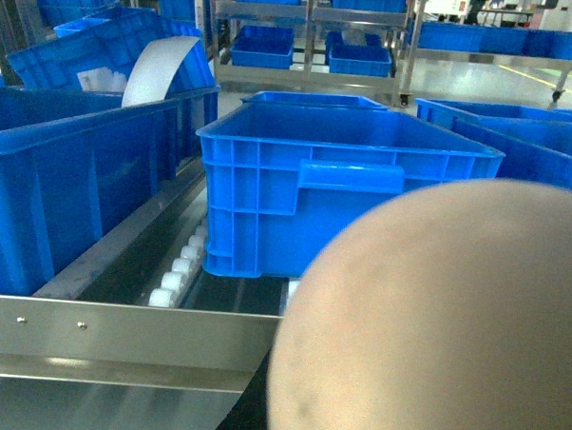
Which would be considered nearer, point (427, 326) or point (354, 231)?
point (427, 326)

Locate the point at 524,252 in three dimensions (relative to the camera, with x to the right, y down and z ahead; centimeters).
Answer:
(4.0, 0.6, 6.3)

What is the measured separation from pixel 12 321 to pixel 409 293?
0.414 m

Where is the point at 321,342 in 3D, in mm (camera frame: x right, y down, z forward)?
(7, 23, 69)

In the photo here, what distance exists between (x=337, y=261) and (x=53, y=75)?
940 millimetres

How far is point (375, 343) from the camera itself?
0.202 ft

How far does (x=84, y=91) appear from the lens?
760mm

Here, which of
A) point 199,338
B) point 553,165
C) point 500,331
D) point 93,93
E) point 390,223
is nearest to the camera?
point 500,331

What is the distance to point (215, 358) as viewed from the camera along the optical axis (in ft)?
1.208

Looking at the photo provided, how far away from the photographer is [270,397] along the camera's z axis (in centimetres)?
7.8

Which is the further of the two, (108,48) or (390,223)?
(108,48)

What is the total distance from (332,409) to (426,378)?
17 mm

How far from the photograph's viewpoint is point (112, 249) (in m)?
0.462

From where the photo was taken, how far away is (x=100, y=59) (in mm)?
783

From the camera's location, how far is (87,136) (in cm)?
45.2

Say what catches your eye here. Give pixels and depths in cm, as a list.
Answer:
- beige tray (433,322): 5.9 cm

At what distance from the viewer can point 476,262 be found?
6.3 cm

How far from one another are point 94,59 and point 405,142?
63.5 cm
